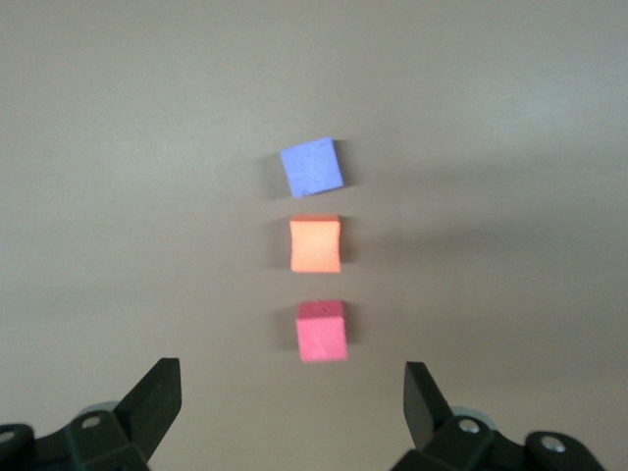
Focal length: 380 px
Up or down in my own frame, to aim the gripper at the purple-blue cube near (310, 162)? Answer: up
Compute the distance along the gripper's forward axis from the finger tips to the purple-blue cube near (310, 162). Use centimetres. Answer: 30cm
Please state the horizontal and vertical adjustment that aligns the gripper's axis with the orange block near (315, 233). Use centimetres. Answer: 1cm to the right, 4cm up
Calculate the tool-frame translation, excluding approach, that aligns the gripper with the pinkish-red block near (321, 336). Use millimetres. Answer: 15mm to the right, 91mm down
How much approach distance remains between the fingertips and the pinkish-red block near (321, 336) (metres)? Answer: 0.32m
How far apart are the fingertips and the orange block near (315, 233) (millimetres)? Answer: 319mm
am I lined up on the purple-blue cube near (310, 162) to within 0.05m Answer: no
